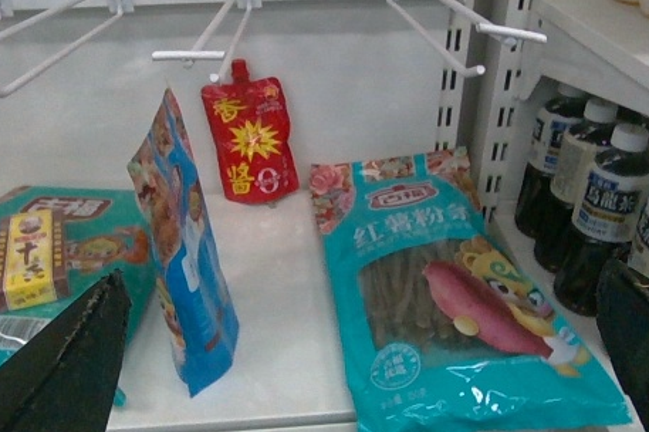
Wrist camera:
- What is the forward (approach-axis) distance from the jaw tips to the blue bag? (Unit: metres) Tell me briefly.
- It's 0.25 metres.
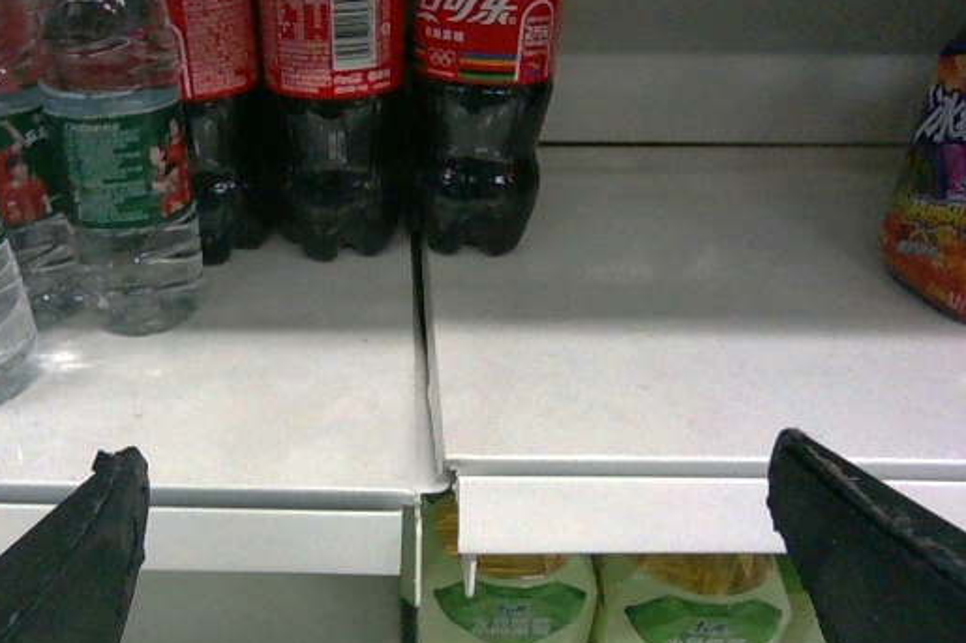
- What is the forward (approach-axis) distance from the jaw tips to the purple bag at (935, 188)? (Unit: metres) Tell me briefly.
- It's 0.28 metres.
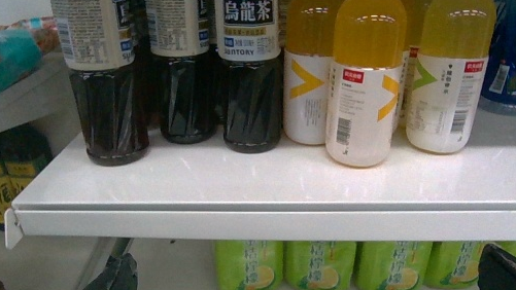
- What is the forward (approach-axis) distance from the jaw tips to the oolong bottles at (249, 49)? (Unit: metres) Tell me briefly.
- It's 0.32 metres.
